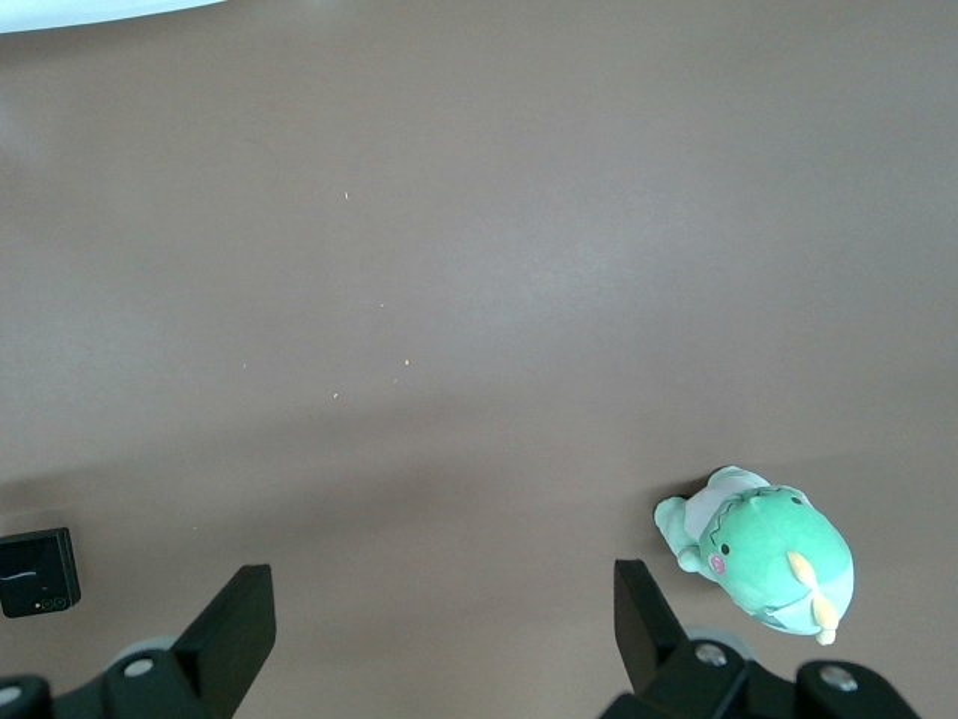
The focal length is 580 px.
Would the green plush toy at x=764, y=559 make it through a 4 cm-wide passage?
no
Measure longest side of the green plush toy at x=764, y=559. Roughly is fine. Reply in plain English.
The longest measurement of the green plush toy at x=764, y=559 is around 15 cm.
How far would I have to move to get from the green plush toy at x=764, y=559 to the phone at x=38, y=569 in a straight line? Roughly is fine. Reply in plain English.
The Euclidean distance from the green plush toy at x=764, y=559 to the phone at x=38, y=569 measures 69 cm.
